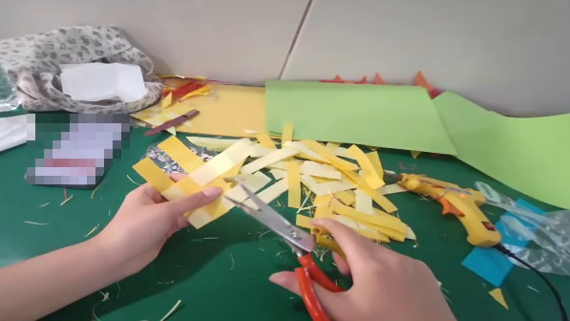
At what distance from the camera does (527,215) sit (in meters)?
0.482

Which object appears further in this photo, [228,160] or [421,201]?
[421,201]

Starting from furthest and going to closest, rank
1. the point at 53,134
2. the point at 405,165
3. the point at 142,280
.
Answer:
the point at 405,165 → the point at 53,134 → the point at 142,280

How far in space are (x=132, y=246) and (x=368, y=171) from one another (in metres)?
0.330

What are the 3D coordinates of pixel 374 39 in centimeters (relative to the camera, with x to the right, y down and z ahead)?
(14.8, -27.4, 57.0)

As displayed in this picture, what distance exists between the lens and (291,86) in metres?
0.592

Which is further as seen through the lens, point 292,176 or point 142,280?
point 292,176

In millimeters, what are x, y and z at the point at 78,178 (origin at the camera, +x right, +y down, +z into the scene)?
(-244, 29, 314)

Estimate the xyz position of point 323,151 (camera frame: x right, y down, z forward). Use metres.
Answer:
(0.054, -0.017, 0.466)

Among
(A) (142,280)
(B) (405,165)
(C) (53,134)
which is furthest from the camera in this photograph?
(B) (405,165)

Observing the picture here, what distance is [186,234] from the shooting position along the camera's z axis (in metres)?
0.291

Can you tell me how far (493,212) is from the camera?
0.463 meters

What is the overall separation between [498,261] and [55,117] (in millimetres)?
598

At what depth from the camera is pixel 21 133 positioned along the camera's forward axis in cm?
34.6

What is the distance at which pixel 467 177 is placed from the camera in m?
0.516

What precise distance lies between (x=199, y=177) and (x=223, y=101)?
30.4 cm

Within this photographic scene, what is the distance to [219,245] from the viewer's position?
290 mm

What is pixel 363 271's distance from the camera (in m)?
0.237

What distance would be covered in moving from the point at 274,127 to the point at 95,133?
0.879ft

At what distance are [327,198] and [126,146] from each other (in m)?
0.287

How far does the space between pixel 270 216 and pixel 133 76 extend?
1.301 feet

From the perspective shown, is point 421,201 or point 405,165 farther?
point 405,165

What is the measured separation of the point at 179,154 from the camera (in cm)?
26.4
